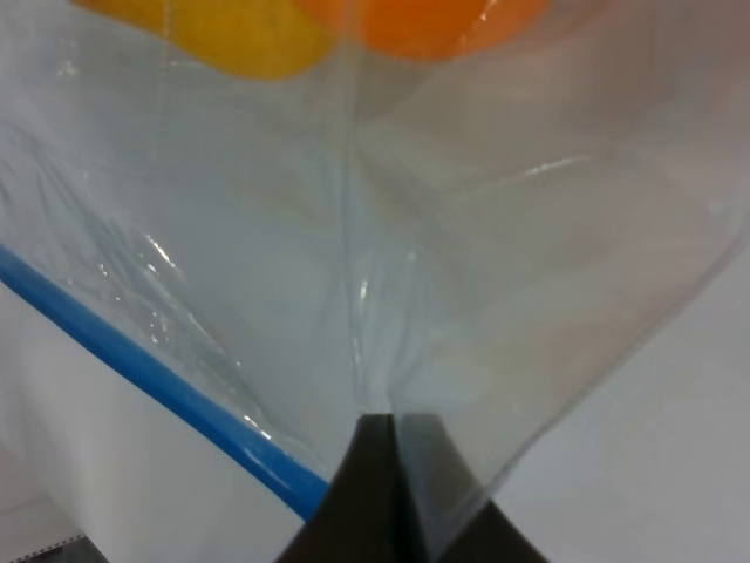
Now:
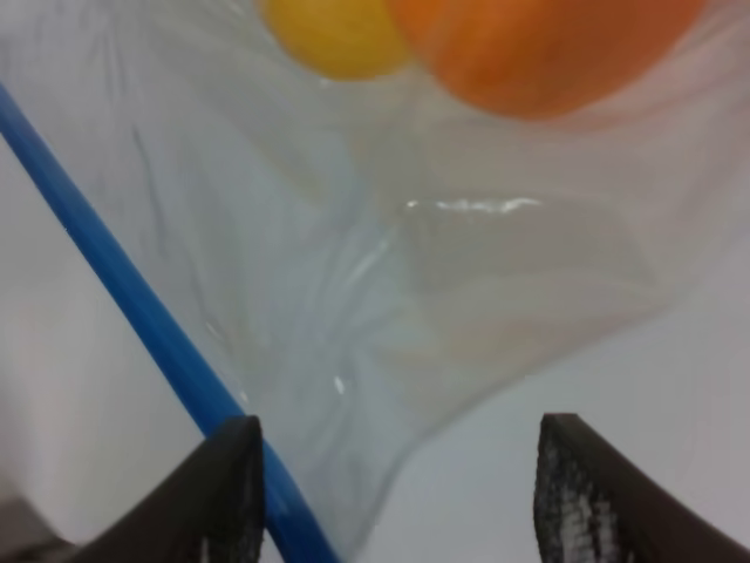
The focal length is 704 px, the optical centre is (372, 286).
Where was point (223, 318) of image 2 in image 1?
[210, 337]
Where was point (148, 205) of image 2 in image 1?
[129, 227]
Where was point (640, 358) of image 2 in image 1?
[638, 336]
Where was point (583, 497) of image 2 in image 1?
on the gripper
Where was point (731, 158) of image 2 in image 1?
[714, 68]
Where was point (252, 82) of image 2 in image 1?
[199, 77]
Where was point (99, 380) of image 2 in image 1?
[118, 413]
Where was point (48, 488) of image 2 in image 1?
[94, 525]
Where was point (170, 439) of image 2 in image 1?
[187, 468]
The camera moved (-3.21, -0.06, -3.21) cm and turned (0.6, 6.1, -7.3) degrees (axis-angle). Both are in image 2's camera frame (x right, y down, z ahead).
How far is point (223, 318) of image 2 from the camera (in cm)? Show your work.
In image 1: (210, 337)
Lens distortion: small
With the camera's turn undone = (210, 337) rotated by (-0.6, -6.1, 7.3) degrees = (123, 320)
Disparity in x = 123 - 223 = -100 px
Pixels from centre = 123 - 372 = -249 px
Depth = (focal length * move right - pixels from centre * move ahead) / disparity = (704 * (-3.21) - (-249) * (-3.21)) / (-100) = (-2259.84 - 799.29) / (-100) = -3059.13 / (-100) = 30.6 cm
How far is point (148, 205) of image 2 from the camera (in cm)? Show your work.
In image 1: (129, 227)
Lens distortion: small
With the camera's turn undone = (129, 227) rotated by (-0.6, -6.1, 7.3) degrees = (52, 195)
Disparity in x = 52 - 148 = -96 px
Pixels from centre = 52 - 372 = -320 px
Depth = (focal length * move right - pixels from centre * move ahead) / disparity = (704 * (-3.21) - (-320) * (-3.21)) / (-96) = (-2259.84 - 1027.2) / (-96) = -3287.04 / (-96) = 34.2 cm
